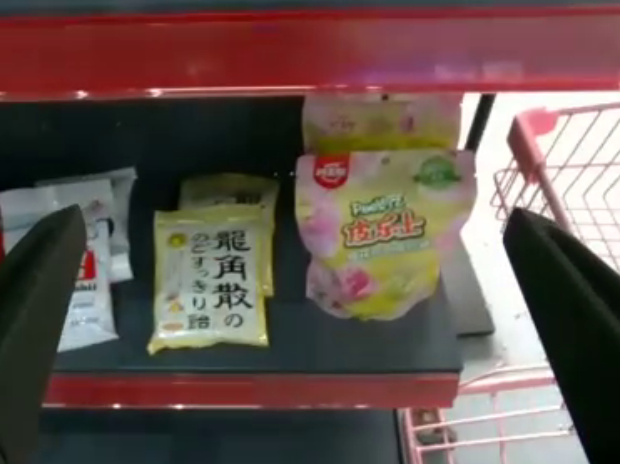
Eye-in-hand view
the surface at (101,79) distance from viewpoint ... 26.3 cm
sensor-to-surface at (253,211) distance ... 68.5 cm
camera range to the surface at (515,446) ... 113.2 cm
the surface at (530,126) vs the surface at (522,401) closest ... the surface at (530,126)
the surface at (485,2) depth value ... 26.8 cm
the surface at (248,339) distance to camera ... 59.8 cm
